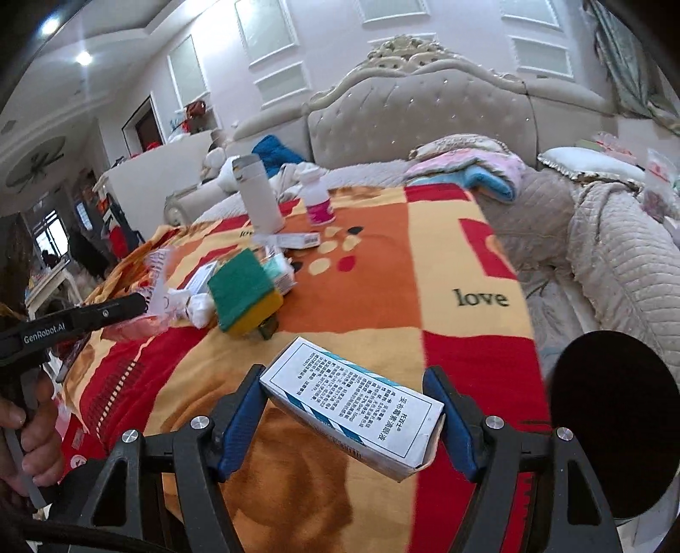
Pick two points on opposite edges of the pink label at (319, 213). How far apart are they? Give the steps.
Actual size: about 4.8 cm
Endpoints: (308, 218), (332, 209)
Size in the image = sqrt((332 - 308)^2 + (218 - 209)^2) = 26 px
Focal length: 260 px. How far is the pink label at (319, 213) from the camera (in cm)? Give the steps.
Distance = focal length * actual size / size in the image = 260 * 4.8 / 26 = 48.0 cm
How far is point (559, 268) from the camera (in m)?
0.899
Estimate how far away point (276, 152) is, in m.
1.634
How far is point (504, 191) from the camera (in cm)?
77.9
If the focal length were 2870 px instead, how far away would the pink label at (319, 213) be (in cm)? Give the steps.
Distance = focal length * actual size / size in the image = 2870 * 4.8 / 26 = 529.8 cm
